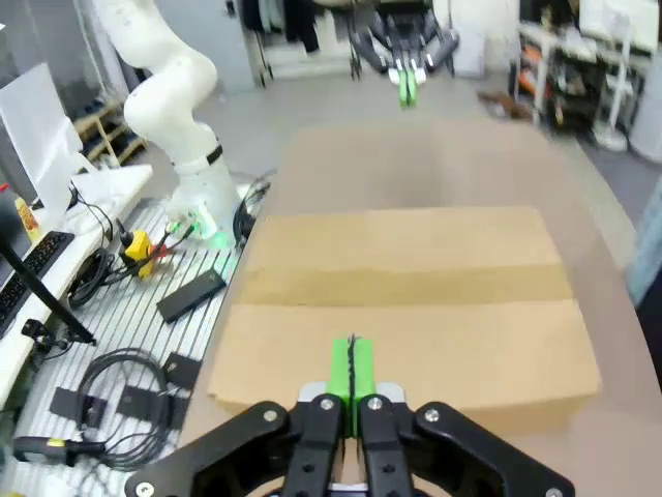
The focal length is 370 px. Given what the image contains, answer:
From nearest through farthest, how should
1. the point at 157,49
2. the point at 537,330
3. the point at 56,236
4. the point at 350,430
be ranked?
1. the point at 350,430
2. the point at 537,330
3. the point at 157,49
4. the point at 56,236

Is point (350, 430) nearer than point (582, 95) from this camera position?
Yes

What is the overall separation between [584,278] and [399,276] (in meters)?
0.308

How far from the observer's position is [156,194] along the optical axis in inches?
96.92

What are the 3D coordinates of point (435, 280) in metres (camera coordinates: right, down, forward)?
(0.105, 0.022, 0.362)

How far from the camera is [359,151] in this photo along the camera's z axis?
75.3 centimetres

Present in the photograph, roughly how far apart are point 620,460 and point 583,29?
2873 millimetres

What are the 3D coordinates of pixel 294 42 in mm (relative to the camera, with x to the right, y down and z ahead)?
(-401, -2312, 3507)

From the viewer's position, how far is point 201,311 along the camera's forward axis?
2.304ft

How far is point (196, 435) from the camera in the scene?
0.380 meters

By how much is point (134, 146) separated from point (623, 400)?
3.496m

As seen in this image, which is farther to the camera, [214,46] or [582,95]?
[214,46]

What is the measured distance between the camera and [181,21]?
307.2 cm

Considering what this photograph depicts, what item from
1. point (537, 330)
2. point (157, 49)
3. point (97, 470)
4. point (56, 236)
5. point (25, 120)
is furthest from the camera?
point (56, 236)

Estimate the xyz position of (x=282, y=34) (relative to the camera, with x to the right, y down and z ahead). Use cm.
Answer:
(-50.7, -232.3, 334.6)

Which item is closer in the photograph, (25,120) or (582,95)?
(25,120)

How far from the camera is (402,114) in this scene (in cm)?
279.0

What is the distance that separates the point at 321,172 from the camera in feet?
2.342

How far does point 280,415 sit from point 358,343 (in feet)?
0.162

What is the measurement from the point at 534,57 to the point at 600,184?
127.1 centimetres

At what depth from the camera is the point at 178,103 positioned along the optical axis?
23.75 inches

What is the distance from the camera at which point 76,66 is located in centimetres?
235.5

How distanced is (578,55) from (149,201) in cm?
272.3
